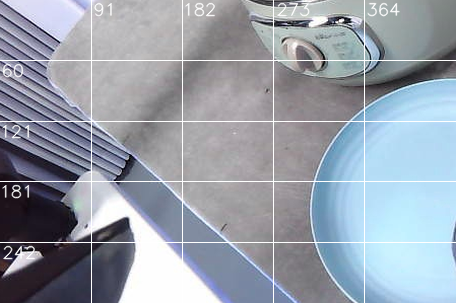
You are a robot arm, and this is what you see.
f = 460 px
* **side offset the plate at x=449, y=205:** 12.0 centimeters right
